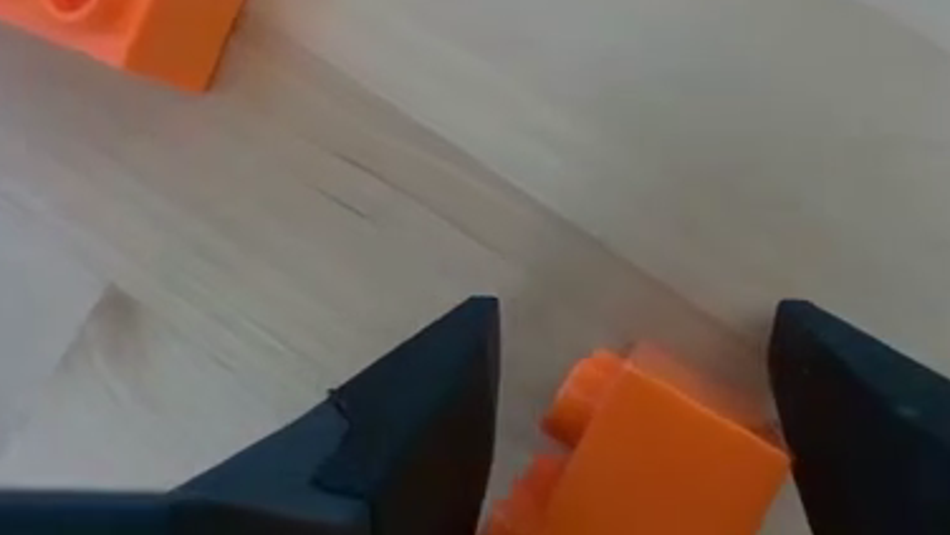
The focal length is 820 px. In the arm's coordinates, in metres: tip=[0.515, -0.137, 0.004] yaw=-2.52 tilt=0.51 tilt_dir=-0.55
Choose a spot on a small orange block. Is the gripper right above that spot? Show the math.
Small orange block: at (635, 493)
Where the gripper would land: (641, 338)
Gap right in the picture ≈ 0.003 m
Gap up in the picture ≈ -0.015 m
Picture right, in the arm's axes = (cos(yaw), sin(yaw)) = (cos(-2.52), sin(-2.52)) = (-0.813, -0.582)
Picture up, in the arm's axes = (-sin(yaw), cos(yaw)) = (0.582, -0.813)
Move = gap right × picture right + gap up × picture up = 0.003 × (-0.813, -0.582) + (-0.015) × (0.582, -0.813) = (-0.011, 0.010) m
Goal = tip + move = (0.515, -0.137) + (-0.011, 0.010) = (0.504, -0.127) m
Distance to move = √((-0.011)² + 0.010²) = 0.015 m
Lined up (within 0.02 m)? 0.015 < 0.02, so yes
